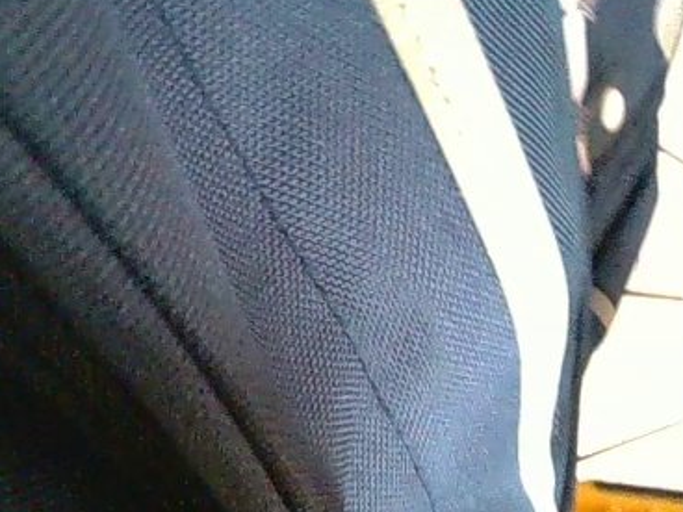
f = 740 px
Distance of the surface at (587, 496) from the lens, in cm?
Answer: Approximately 21.1 centimeters
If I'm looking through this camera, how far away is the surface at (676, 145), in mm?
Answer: Approximately 543 millimeters
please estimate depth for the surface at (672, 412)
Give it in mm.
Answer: Approximately 586 millimeters
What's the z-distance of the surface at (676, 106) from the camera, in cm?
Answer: Approximately 53.7 centimeters
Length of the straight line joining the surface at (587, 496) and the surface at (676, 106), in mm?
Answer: Approximately 403 millimeters
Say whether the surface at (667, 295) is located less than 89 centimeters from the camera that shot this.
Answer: Yes
